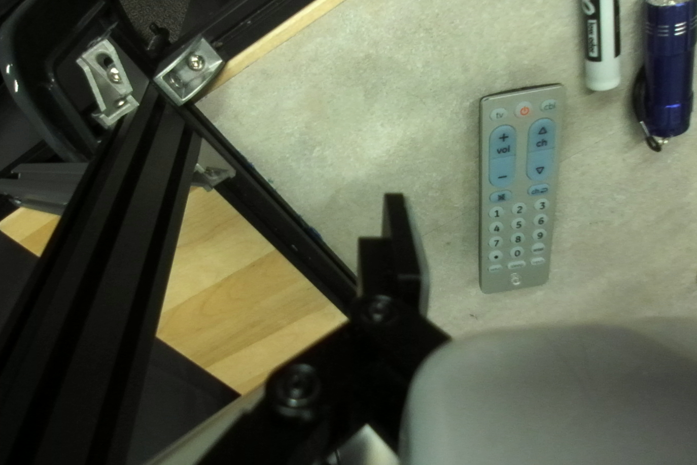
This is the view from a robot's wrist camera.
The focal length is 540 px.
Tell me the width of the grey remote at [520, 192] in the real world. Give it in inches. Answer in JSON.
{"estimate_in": 1.9}
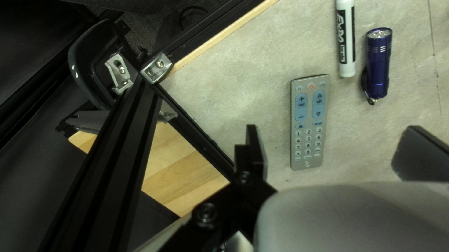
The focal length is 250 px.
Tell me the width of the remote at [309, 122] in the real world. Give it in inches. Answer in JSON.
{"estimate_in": 1.9}
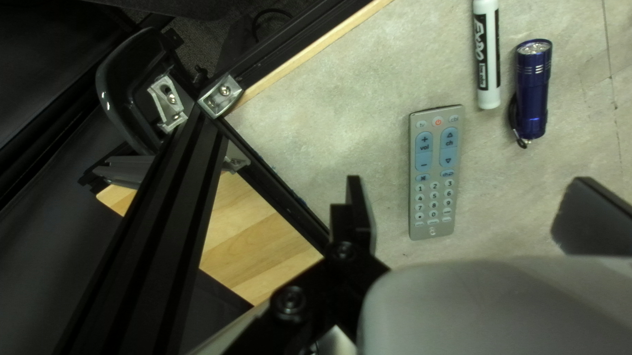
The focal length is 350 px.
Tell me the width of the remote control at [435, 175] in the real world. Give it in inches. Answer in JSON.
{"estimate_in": 1.9}
